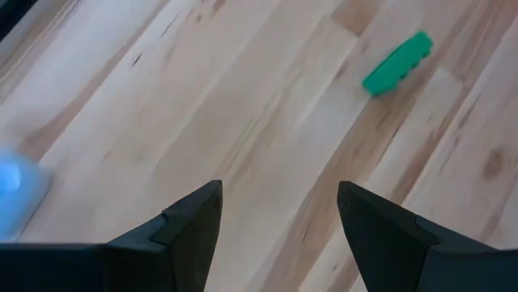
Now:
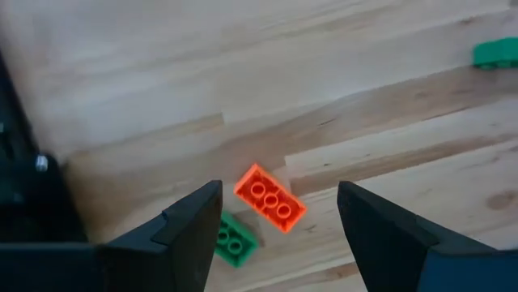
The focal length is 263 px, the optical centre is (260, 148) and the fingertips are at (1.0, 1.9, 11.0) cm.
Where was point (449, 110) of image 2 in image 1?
[387, 141]
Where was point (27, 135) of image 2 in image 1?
out of view
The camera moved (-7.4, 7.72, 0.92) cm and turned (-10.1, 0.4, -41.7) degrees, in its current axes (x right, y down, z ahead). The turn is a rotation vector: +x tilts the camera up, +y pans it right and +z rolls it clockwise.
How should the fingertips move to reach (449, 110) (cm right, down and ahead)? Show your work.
Same point in image 1: (387, 141)
Lens distortion: small
Without the rotation = (387, 141) rotated by (10.1, -0.4, 41.7) degrees = (372, 184)
Shift in x = 372 - 449 = -77 px
Pixels from centre = 372 - 260 = 112 px
Depth = (focal length * move right - pixels from centre * move ahead) / shift = (263 * (-7.4) - 112 * 0.92) / (-77) = (-1946.2 - 103.04) / (-77) = -2049.24 / (-77) = 26.6 cm
Right of the camera: about 19.4 cm
Down from the camera: about -3.9 cm
Offset = (right, down, depth) - fingertips = (19.4, -3.9, 26.6) - (1.0, 1.9, 11.0) = (18.4, -5.8, 15.6) cm
Between the fingers? no
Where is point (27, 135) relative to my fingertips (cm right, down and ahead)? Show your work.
Same point in image 1: out of view, so can't triangulate
Estimated depth: about 23.7 cm
Right of the camera: about -21.3 cm
Down from the camera: about -1.2 cm
Offset = (right, down, depth) - fingertips = (-21.3, -1.2, 23.7) - (1.0, 1.9, 11.0) = (-22.3, -3.1, 12.7) cm
Between the fingers? no
